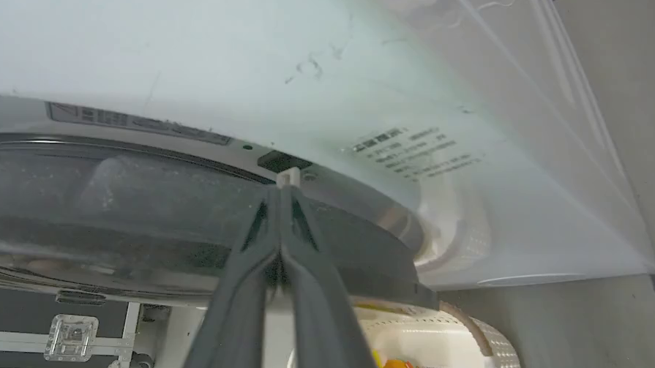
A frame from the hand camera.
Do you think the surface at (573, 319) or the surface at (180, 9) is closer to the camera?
The surface at (180, 9)
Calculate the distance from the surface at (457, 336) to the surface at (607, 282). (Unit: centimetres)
20.0 centimetres
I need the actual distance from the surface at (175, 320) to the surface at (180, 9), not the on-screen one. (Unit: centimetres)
126.5 centimetres
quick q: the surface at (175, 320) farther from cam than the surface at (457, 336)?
Yes
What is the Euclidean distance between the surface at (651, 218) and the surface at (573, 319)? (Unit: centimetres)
15.0 centimetres
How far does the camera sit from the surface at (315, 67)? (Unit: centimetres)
9.2 centimetres
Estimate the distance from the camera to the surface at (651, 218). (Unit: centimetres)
46.6 centimetres
